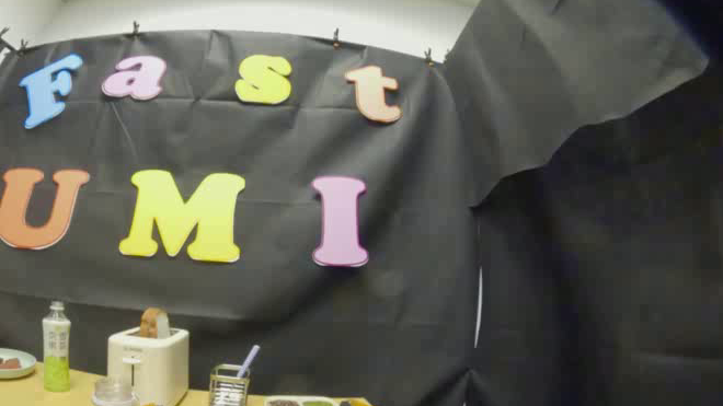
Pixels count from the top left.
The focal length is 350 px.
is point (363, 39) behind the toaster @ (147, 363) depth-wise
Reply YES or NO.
YES.
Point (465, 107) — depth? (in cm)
115.6 cm.
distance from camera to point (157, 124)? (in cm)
95.3 cm.
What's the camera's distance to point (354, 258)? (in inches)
37.3 in.
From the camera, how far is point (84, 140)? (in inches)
33.3 in.
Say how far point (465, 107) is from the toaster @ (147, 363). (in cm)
123.7 cm.
